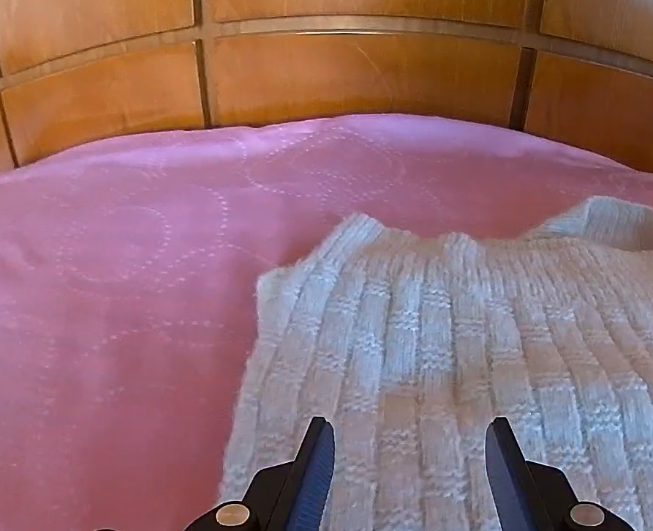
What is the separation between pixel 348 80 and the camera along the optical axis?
499 mm

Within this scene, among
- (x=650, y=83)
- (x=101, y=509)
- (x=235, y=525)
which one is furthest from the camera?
(x=650, y=83)

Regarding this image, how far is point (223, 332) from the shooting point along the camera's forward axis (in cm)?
26.3

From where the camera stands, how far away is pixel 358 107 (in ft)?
1.696

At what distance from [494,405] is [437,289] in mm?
80

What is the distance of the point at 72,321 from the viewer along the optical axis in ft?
0.920

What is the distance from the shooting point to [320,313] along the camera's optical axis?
0.228 m

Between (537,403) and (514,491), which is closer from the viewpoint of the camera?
(514,491)

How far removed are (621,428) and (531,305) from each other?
84 mm

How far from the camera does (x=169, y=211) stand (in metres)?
0.384

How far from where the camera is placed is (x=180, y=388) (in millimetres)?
231

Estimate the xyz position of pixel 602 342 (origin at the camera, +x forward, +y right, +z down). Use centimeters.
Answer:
(18.2, 13.1, 3.5)

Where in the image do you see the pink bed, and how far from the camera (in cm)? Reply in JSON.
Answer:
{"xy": [44, 343], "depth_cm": 26.5}

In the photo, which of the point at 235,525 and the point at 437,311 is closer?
the point at 235,525

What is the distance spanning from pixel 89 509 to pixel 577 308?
0.270 m

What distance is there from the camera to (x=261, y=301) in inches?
10.06

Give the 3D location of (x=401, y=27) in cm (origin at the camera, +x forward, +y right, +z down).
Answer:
(45.1, 7.2, -27.0)

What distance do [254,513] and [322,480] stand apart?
29mm
